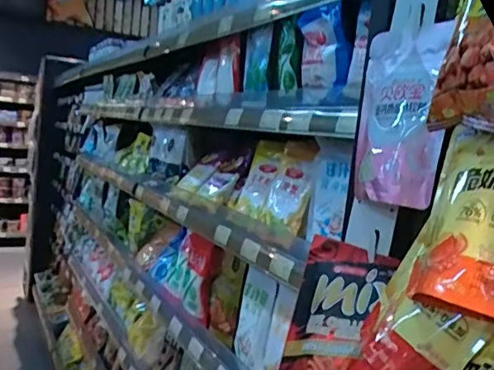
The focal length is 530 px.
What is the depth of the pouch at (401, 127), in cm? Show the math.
Endpoints: (413, 29), (394, 205)
Real span ≈ 17.3 cm
Apparent span = √((413 - 394)² + (205 - 29)²) = 177 px
Distance = focal length × real span / apparent span = 530 × 17.3 / 177 = 51.8 cm
